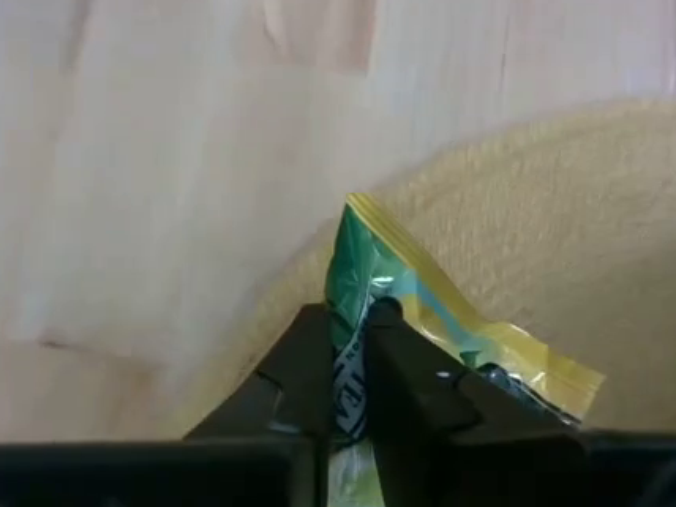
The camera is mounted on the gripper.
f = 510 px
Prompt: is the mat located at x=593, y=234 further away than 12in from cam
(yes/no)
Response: no

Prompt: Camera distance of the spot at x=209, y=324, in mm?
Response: 138mm

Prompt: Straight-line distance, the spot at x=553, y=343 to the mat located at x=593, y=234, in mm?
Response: 34mm

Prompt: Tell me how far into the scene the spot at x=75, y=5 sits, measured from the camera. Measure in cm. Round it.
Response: 15cm

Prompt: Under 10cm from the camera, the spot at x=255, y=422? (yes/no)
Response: yes

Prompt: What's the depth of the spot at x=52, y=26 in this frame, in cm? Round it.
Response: 15cm

